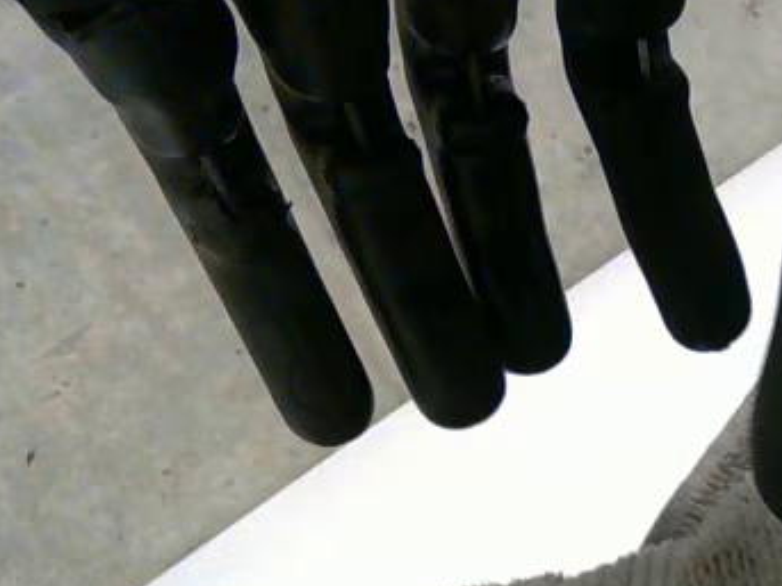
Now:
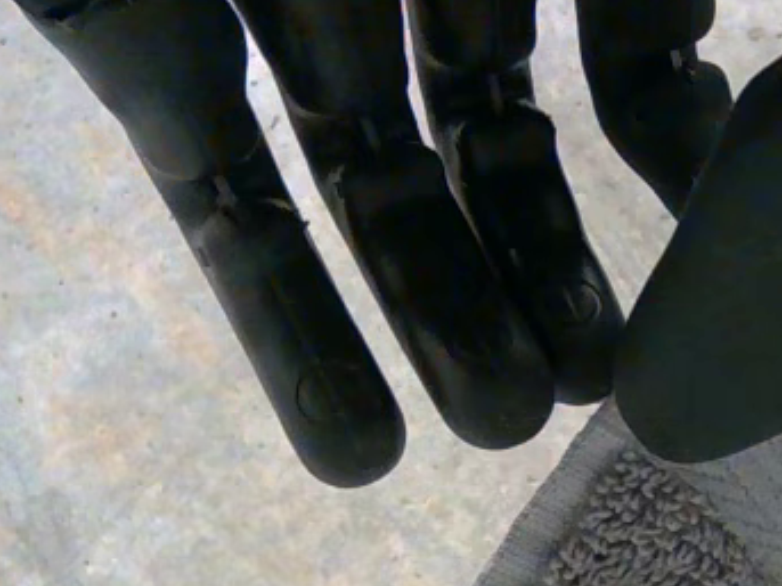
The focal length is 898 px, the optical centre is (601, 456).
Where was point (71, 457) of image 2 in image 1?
out of view
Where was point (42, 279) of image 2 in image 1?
out of view
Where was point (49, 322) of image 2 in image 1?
out of view
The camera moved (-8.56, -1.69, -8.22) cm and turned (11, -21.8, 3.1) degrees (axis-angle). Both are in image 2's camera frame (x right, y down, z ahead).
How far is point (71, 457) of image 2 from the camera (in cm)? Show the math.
Match in image 1: out of view, so can't triangulate
Depth by eye ≈ 63.0 cm
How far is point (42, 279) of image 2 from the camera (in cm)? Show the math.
Match in image 1: out of view, so can't triangulate
Depth by eye ≈ 63.8 cm
